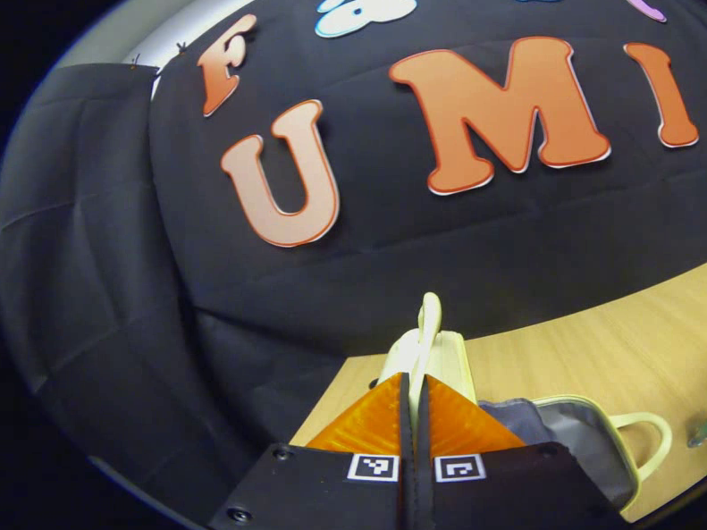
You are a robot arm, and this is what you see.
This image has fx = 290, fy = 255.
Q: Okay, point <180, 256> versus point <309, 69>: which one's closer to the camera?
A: point <309, 69>
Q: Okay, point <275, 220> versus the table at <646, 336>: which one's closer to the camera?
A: the table at <646, 336>
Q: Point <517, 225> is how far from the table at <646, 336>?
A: 0.397m
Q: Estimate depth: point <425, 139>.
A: 0.496m
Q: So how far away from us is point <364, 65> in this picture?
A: 0.463m
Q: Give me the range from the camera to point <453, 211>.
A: 0.539m
